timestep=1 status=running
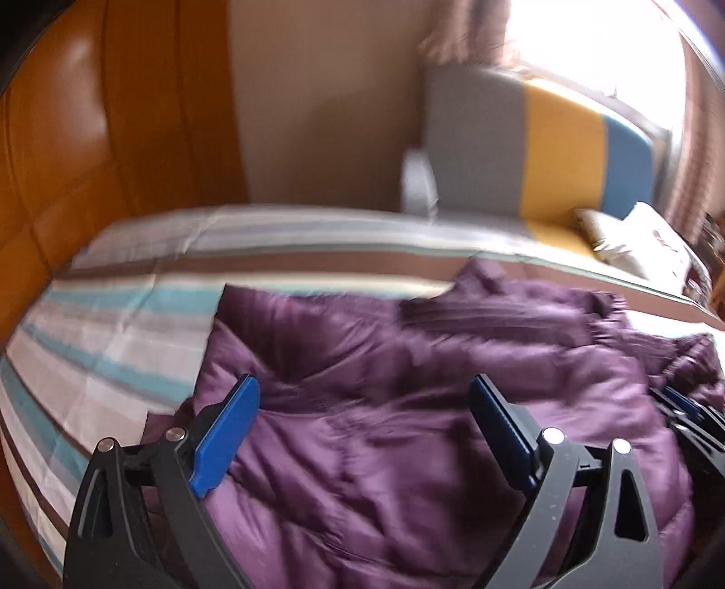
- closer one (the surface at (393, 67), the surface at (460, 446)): surface at (460, 446)
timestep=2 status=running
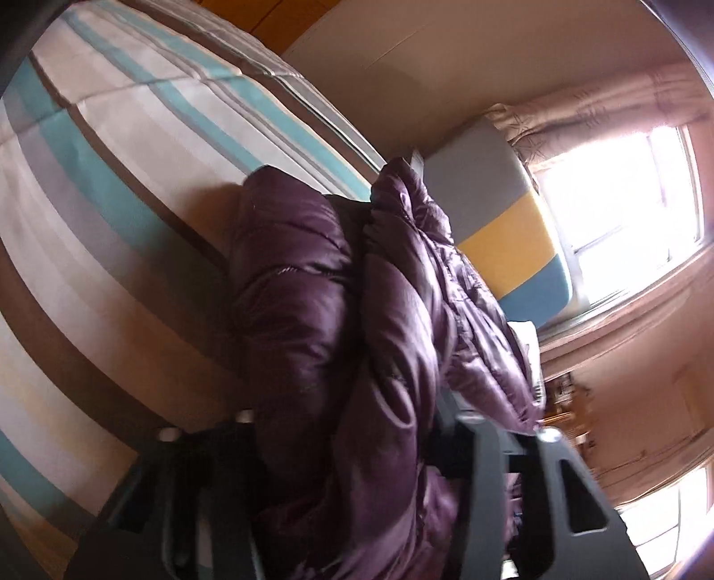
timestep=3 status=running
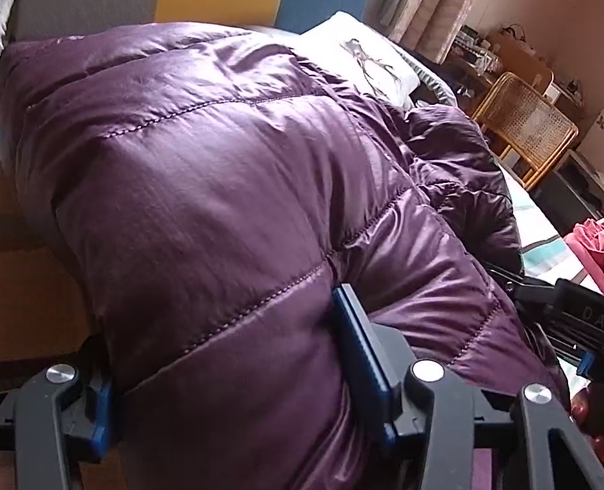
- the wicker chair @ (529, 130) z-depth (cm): 143.1
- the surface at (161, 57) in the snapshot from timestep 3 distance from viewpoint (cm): 13.4
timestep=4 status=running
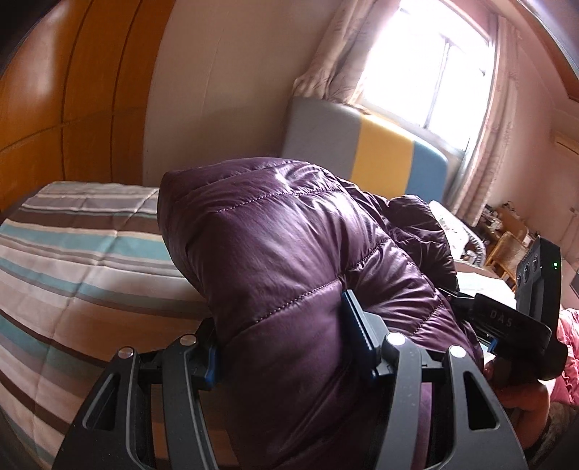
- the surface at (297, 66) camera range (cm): 100.5
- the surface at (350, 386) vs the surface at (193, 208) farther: surface at (193, 208)
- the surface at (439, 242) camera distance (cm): 19.2
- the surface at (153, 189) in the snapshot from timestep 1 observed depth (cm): 77.8
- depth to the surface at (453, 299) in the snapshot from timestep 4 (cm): 16.3
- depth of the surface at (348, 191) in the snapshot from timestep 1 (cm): 132.0
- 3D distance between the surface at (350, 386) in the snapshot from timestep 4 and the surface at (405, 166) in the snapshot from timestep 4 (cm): 133.2
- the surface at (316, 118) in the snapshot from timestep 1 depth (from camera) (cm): 110.4
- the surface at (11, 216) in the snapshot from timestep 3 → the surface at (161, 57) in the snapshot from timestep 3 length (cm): 14.3
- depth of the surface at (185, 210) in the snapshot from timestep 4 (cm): 11.5
